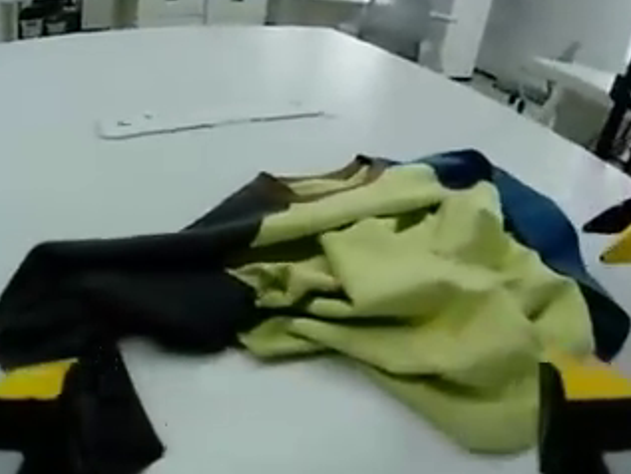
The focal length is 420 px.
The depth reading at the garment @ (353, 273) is 24.0 cm.
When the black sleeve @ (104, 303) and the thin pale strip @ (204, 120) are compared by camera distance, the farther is the thin pale strip.
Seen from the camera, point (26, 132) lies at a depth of 37.9 cm.
